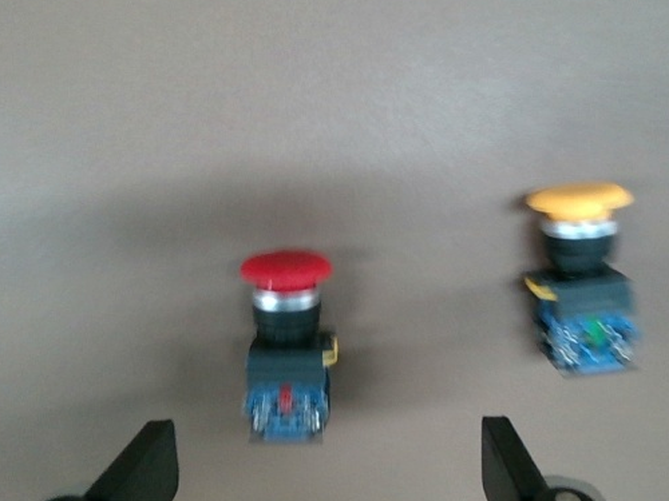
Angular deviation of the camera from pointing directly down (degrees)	10
